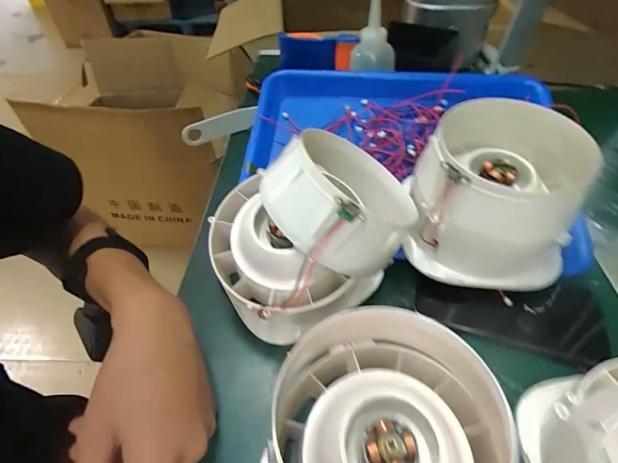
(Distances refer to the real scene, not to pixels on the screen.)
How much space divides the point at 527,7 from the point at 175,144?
80.7cm

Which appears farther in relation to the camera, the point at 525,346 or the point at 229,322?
the point at 229,322

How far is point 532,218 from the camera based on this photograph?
25.7 centimetres

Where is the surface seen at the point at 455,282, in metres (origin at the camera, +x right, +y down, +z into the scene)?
(0.123, 0.043, 0.305)

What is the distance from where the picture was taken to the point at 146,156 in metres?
1.004

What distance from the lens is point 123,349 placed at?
222 millimetres

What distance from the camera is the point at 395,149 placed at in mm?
397

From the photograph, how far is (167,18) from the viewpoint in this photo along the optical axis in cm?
221.1

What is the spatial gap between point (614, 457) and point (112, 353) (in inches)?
11.50

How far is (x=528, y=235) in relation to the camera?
0.269 meters

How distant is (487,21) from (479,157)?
0.405m

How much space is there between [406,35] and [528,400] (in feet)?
1.617

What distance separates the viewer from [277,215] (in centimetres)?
26.4

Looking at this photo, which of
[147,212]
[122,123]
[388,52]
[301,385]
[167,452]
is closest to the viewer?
[167,452]

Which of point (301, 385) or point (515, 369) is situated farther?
point (515, 369)

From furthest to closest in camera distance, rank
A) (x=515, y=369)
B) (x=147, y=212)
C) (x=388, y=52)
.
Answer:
1. (x=147, y=212)
2. (x=388, y=52)
3. (x=515, y=369)

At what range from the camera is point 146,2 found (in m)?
2.170

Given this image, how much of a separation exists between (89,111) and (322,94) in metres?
0.714

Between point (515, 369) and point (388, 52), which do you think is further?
point (388, 52)

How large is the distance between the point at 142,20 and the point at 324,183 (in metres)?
2.671

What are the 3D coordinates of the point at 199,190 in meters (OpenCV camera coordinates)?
(-0.335, -0.125, 1.099)

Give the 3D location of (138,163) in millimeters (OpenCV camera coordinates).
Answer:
(-484, -192, 1025)

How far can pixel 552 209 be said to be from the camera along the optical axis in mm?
252
